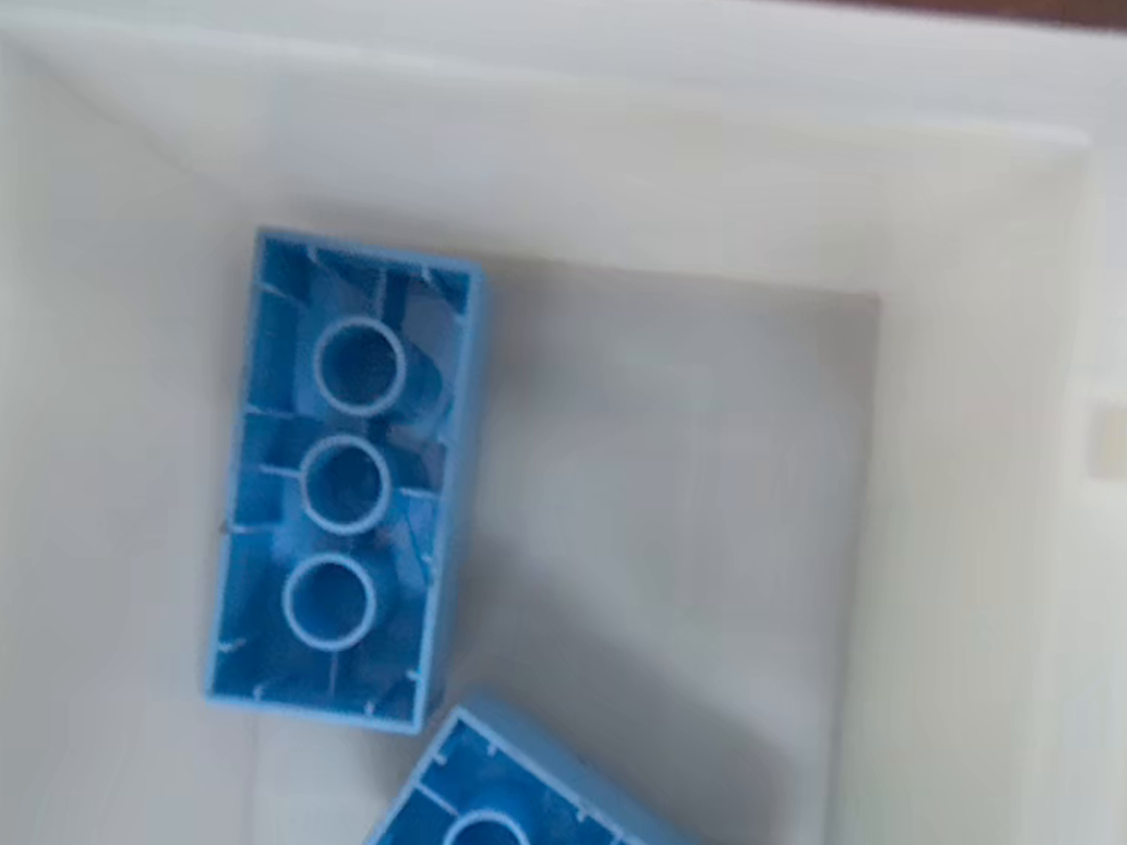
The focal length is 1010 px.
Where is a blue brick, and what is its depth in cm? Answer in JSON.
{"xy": [498, 797], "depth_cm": 15.2}
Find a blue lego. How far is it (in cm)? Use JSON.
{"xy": [348, 497], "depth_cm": 15.1}
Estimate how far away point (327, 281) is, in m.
0.15
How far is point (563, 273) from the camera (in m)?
0.17
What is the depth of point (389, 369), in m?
0.15
